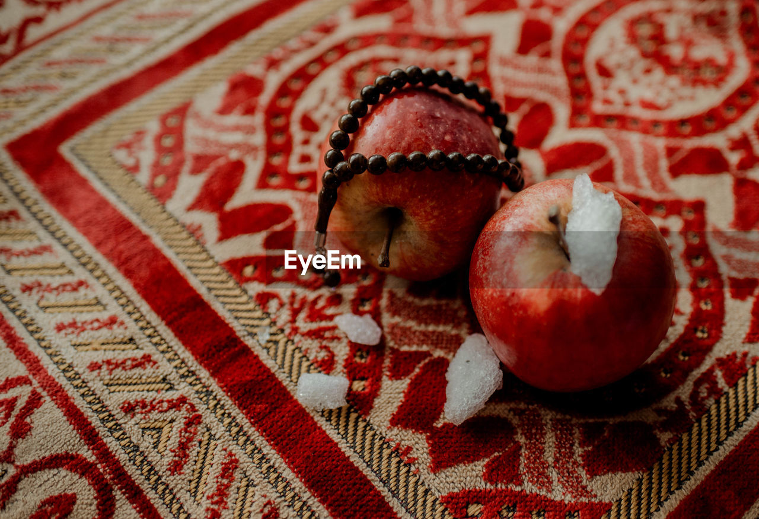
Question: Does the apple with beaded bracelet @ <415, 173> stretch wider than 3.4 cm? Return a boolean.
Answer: True

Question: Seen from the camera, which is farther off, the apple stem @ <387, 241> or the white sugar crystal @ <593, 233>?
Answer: The apple stem

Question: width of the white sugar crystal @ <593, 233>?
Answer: 1.8 cm

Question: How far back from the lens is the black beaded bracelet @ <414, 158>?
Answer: 26.1 cm

